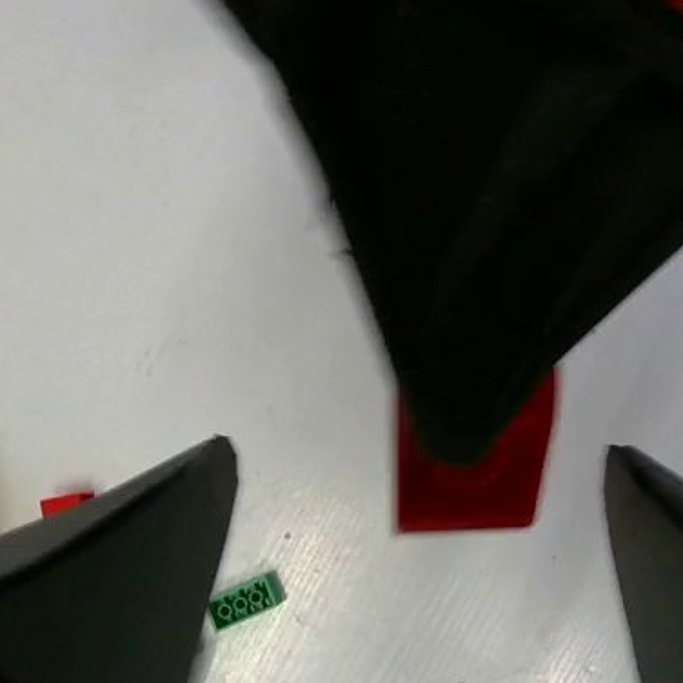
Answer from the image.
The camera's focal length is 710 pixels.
Prompt: Is 3 cm more than the distance from the fingertips to the red lego at (x=487, y=494)? Format: JSON
Response: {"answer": true}

